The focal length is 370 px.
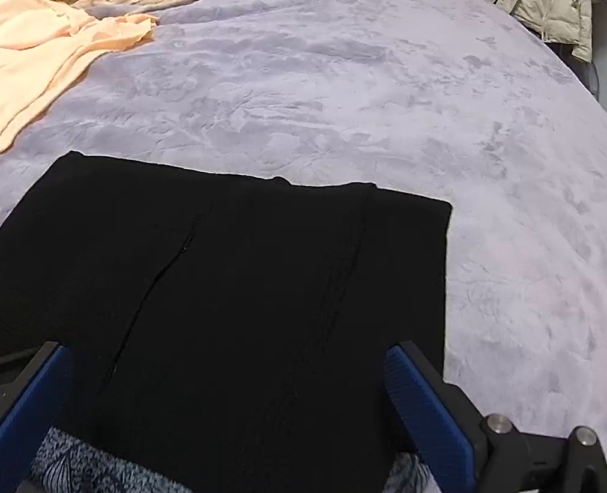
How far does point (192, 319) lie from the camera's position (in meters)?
0.142

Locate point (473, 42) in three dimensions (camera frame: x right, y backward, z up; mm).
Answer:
(335, -557, 364)

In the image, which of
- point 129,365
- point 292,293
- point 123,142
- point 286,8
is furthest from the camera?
point 286,8

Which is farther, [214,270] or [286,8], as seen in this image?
[286,8]

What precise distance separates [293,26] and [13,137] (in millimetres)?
423

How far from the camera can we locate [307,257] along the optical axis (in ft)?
0.533

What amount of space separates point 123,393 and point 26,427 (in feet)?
0.177

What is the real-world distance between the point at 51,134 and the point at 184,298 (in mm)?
308

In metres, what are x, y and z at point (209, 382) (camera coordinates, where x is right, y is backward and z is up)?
(-0.032, -0.124, -0.049)

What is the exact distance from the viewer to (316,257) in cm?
16.2

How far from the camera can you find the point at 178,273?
0.156 metres

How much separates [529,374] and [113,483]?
0.701ft

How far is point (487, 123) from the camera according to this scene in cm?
34.8

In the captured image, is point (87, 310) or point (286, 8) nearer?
point (87, 310)

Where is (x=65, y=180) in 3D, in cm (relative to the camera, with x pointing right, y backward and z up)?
(-15.3, -20.1, 4.4)

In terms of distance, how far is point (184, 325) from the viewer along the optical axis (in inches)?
5.52

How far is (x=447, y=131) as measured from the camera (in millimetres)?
334

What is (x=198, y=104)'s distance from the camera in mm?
339

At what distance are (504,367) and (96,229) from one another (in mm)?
239

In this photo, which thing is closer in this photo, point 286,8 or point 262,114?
point 262,114

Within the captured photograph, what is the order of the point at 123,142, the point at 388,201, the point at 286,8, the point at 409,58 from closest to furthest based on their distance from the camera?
the point at 388,201 < the point at 123,142 < the point at 409,58 < the point at 286,8

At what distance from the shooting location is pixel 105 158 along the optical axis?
0.223 m

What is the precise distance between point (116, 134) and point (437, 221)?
0.298 meters
